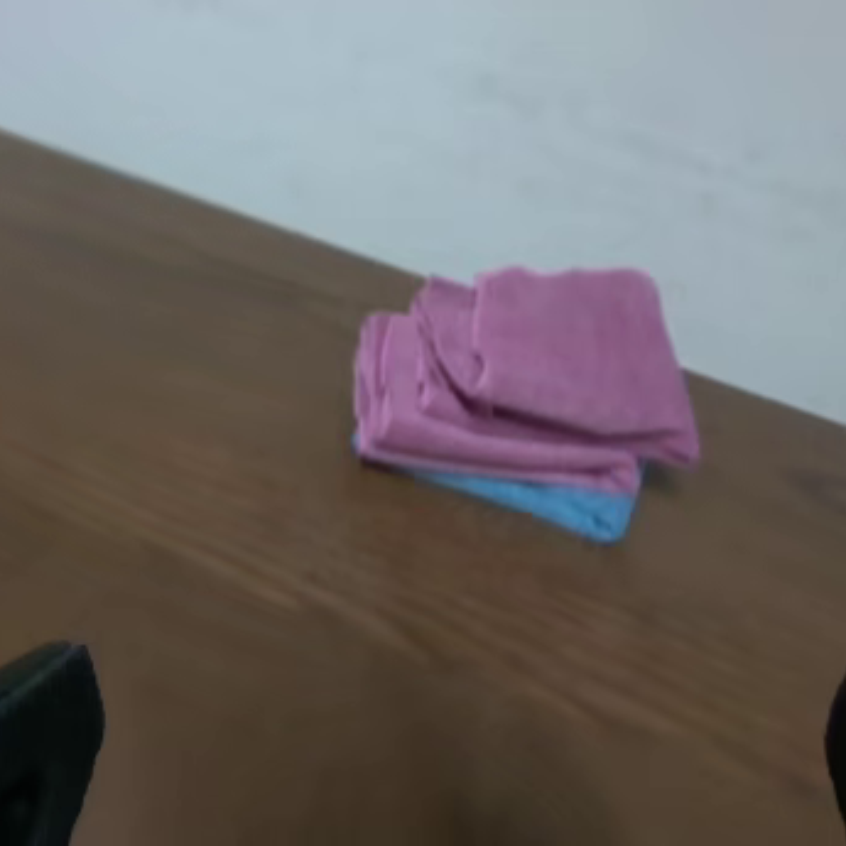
**How far do I need to slide sideways to line up with the cloth at pixel column 555, row 359?**
Roughly 5.0cm to the right.

**How far must you still advance to be level with the cloth at pixel column 555, row 359?**
Still 31.5cm.

